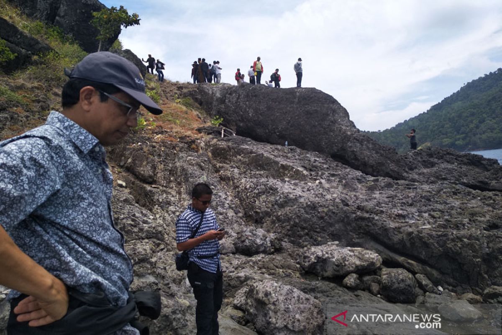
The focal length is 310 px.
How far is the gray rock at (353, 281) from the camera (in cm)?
536.7
